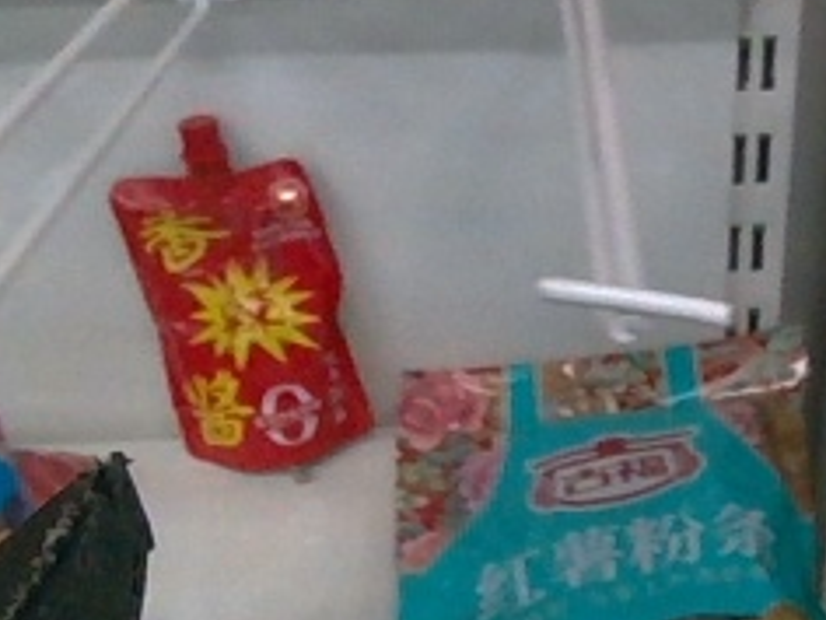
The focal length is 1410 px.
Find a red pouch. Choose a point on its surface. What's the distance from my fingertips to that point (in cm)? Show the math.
Where the fingertips would meet: pixel (708, 529), depth ≈ 10.0 cm
Red pouch: pixel (225, 243), depth ≈ 63.9 cm
Ahead = object depth - fingertip depth = 63.9 - 10.0 = 53.9 cm
Right of the fingertips ≈ -17.3 cm
Down from the fingertips ≈ -0.9 cm
Distance = sqrt(ahead^2 + right^2 + down^2) = sqrt(53.9^2 + (-17.3)^2 + (-0.9)^2) = 56.6 cm
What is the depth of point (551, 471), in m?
0.622
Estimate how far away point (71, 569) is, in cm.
8.6
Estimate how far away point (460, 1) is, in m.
0.599
